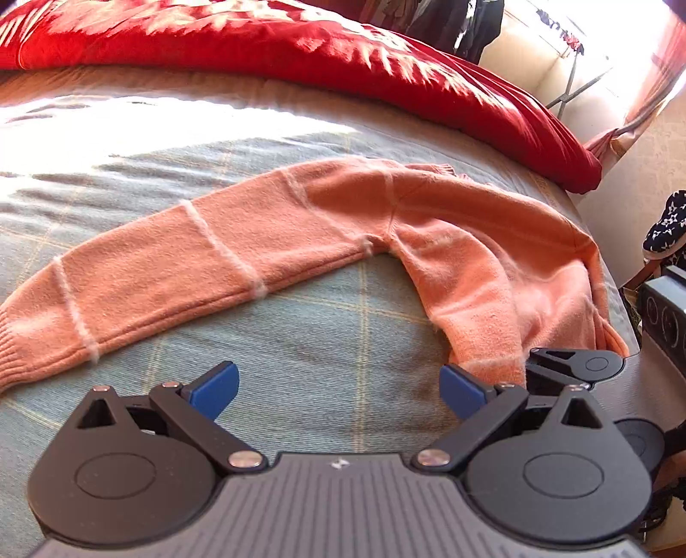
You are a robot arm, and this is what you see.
Taking depth into account, what's the distance between the orange sweater near x=429, y=241 and the red quilt near x=343, y=56? Answer: That's roughly 399mm.
Taking depth into account, what's the distance between the bed cover near x=300, y=335 and the surface at x=574, y=151? Answer: That's roughly 924mm.
Taking depth into account, what's the distance between the surface at x=386, y=110 and the surface at x=175, y=108? Answer: That's roughly 383mm.
Taking depth into account, what's the distance between the surface at x=555, y=238 and the surface at x=275, y=203? Answer: That's roughly 429mm.
Taking depth into account, what's the distance between the surface at x=477, y=262 and the surface at x=594, y=320? Answer: That's roughly 221mm.
Depth of the surface at x=477, y=262 from the viewer? Answer: The surface at x=477, y=262 sits about 295mm away.
Let me know how far beyond the bed cover near x=300, y=335 the red quilt near x=343, y=56 sits along the viewing direction. Answer: Looks like 220mm.
